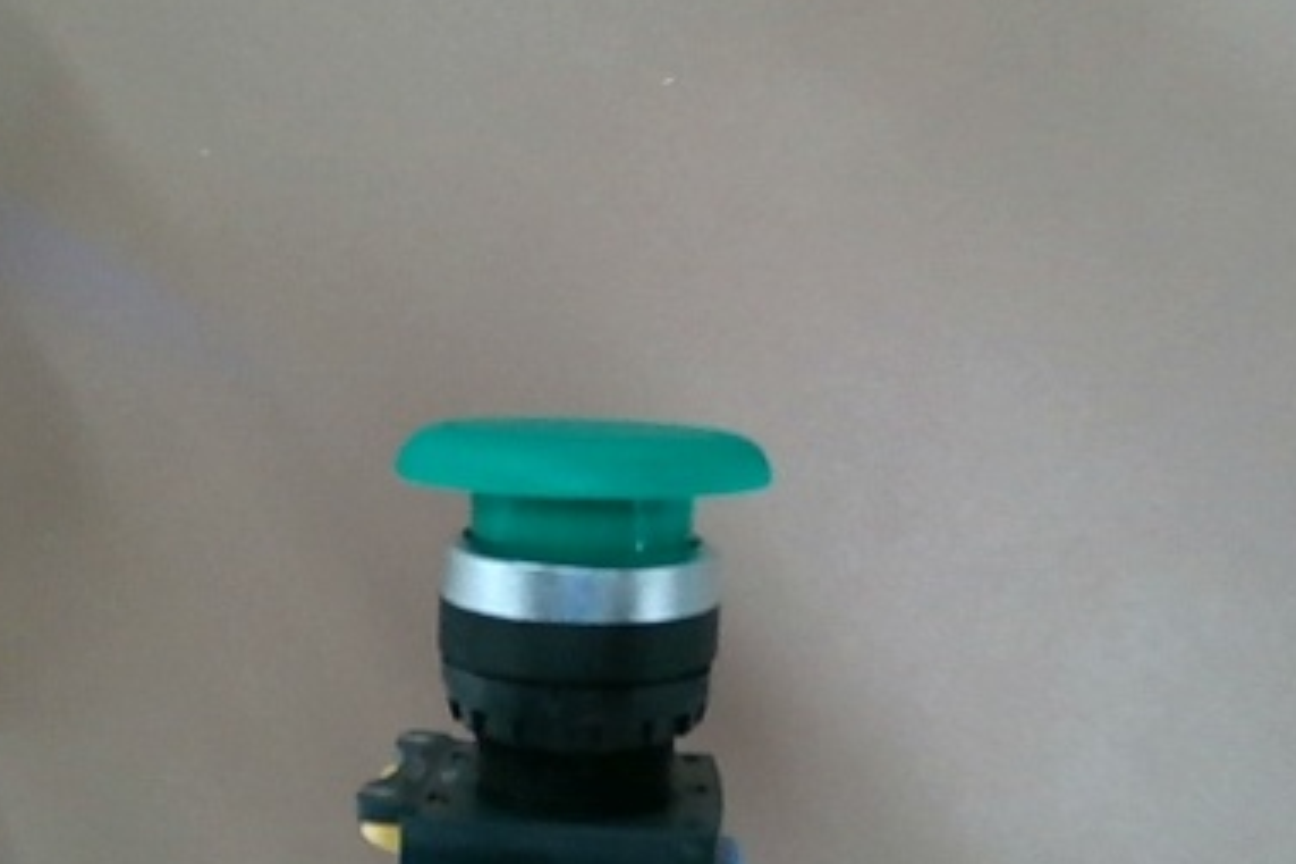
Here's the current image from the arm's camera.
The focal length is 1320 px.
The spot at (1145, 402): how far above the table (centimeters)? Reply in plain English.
It's 0.0 centimeters up.
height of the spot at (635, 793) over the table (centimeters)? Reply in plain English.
It's 28.8 centimeters up.
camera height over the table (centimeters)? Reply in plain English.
It's 41.7 centimeters up.
